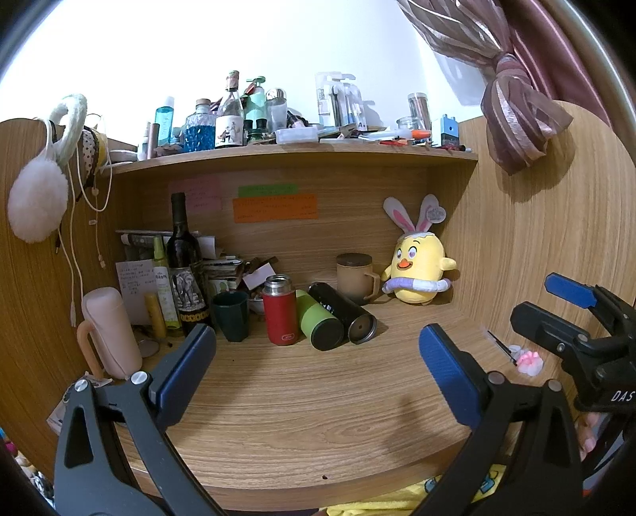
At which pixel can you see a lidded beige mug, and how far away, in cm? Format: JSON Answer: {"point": [355, 278], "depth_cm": 57}
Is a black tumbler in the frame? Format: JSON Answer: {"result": true}
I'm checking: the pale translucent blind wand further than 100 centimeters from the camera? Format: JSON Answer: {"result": null}
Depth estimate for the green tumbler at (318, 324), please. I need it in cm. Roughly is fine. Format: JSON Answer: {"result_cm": 41}
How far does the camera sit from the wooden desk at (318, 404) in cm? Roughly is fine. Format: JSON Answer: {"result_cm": 30}
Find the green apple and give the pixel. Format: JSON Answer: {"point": null}
